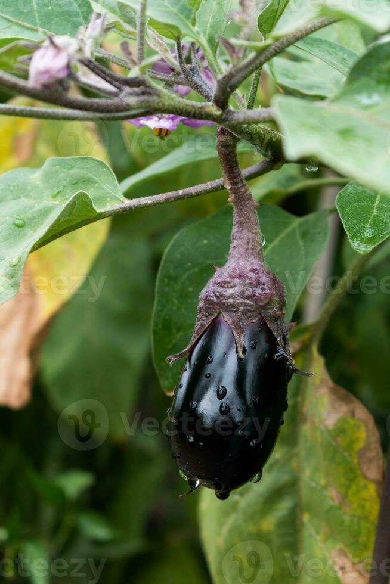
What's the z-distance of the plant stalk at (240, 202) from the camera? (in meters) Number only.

0.538

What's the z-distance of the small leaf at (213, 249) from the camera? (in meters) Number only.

0.668

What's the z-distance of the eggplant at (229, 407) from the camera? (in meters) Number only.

0.520

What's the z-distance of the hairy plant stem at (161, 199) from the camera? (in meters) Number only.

0.538

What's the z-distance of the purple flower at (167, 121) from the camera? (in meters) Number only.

0.568

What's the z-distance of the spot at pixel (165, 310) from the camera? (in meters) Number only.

0.659

